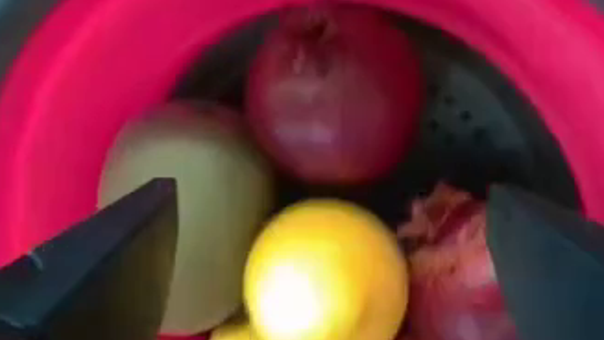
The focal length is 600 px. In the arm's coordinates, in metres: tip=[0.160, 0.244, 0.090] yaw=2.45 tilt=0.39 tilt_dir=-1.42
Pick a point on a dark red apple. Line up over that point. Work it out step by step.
Dark red apple: pixel (331, 95)
Spot straight below the gripper: (373, 176)
Gap right in the image ≈ -0.009 m
Gap up in the image ≈ 0.021 m
Image right, in the arm's axes = (cos(yaw), sin(yaw)) = (cos(2.45), sin(2.45)) = (-0.770, 0.638)
Image up, in the arm's axes = (-sin(yaw), cos(yaw)) = (-0.638, -0.770)
Move = gap right × image right + gap up × image up = -0.009 × (-0.770, 0.638) + 0.021 × (-0.638, -0.770) = (-0.006, -0.022) m
Target = tip + move = (0.160, 0.244) + (-0.006, -0.022) = (0.154, 0.222) m
Distance to move = √((-0.006)² + (-0.022)²) = 0.023 m
Already lined up (within 0.02 m)? 0.023 ≥ 0.02, so no
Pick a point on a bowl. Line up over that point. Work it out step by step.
Bowl: pixel (21, 111)
Spot straight below the gripper: (373, 176)
Gap right in the image ≈ -0.090 m
Gap up in the image ≈ 0.015 m
Image right, in the arm's axes = (cos(yaw), sin(yaw)) = (cos(2.45), sin(2.45)) = (-0.770, 0.638)
Image up, in the arm's axes = (-sin(yaw), cos(yaw)) = (-0.638, -0.770)
Move = gap right × image right + gap up × image up = -0.090 × (-0.770, 0.638) + 0.015 × (-0.638, -0.770) = (0.060, -0.069) m
Target = tip + move = (0.160, 0.244) + (0.060, -0.069) = (0.220, 0.175) m
Distance to move = √(0.060² + (-0.069)²) = 0.091 m
Already lined up (within 0.02 m)? 0.091 ≥ 0.02, so no
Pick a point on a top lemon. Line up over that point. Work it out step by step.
Top lemon: pixel (326, 287)
Spot straight below the gripper: (373, 176)
Gap right in the image ≈ -0.009 m
Gap up in the image ≈ -0.024 m
Image right, in the arm's axes = (cos(yaw), sin(yaw)) = (cos(2.45), sin(2.45)) = (-0.770, 0.638)
Image up, in the arm's axes = (-sin(yaw), cos(yaw)) = (-0.638, -0.770)
Move = gap right × image right + gap up × image up = -0.009 × (-0.770, 0.638) + (-0.024) × (-0.638, -0.770) = (0.022, 0.013) m
Target = tip + move = (0.160, 0.244) + (0.022, 0.013) = (0.182, 0.257) m
Distance to move = √(0.022² + 0.013²) = 0.026 m
Already lined up (within 0.02 m)? 0.026 ≥ 0.02, so no
